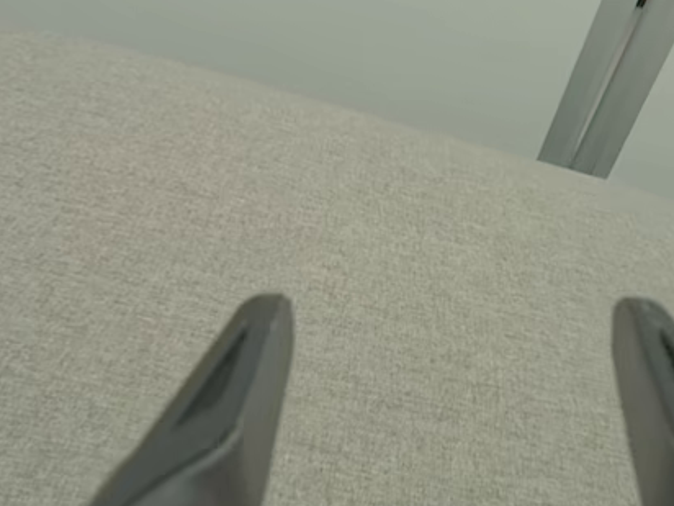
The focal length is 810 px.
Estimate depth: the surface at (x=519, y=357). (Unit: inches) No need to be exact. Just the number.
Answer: 11
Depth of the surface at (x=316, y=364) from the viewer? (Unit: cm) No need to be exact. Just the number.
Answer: 26
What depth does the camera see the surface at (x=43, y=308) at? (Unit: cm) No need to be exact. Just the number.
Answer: 26
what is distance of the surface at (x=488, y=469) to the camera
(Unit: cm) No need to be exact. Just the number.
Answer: 24
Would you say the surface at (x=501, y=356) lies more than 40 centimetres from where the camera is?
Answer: no
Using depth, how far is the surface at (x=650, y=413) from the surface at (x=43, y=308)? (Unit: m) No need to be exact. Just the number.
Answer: 0.22
